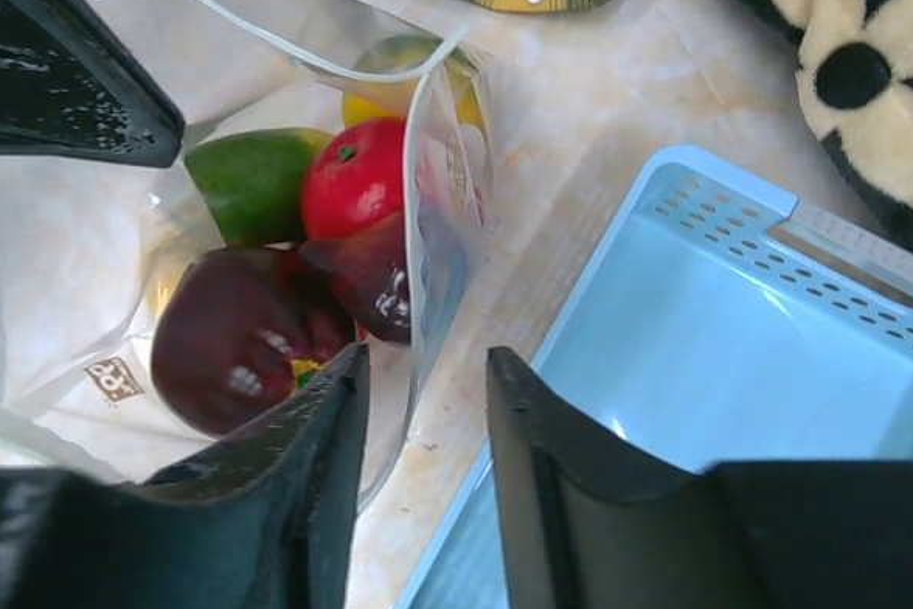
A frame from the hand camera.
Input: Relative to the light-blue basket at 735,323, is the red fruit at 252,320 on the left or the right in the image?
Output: left
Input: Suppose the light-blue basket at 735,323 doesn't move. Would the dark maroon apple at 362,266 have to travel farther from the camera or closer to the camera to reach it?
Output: farther
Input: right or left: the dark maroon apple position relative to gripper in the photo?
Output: left
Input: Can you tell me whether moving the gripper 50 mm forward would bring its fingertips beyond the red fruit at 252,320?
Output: yes
